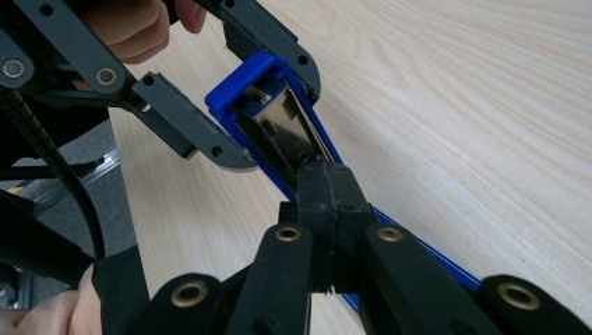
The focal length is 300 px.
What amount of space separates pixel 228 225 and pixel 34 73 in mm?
148

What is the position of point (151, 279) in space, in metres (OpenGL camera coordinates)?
(-0.101, -0.079, -0.213)

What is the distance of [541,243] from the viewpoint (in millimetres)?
155

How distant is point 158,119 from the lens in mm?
94

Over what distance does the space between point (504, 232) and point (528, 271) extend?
0.069 ft

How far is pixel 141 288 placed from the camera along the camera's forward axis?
0.223 metres

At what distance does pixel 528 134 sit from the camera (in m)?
0.185

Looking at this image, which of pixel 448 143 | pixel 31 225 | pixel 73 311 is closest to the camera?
pixel 448 143

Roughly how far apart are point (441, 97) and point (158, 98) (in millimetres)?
197

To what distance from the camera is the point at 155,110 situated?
9.3cm

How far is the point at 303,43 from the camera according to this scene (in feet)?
0.970

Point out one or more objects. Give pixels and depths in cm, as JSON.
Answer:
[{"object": "lid", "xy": [247, 78], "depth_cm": 9.4}]

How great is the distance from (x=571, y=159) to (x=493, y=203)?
0.166ft

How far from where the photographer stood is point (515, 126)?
0.625 feet

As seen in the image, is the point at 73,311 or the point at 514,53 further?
the point at 73,311

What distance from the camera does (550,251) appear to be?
0.500ft

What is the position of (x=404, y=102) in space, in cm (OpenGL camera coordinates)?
(8.1, 4.9, -22.5)
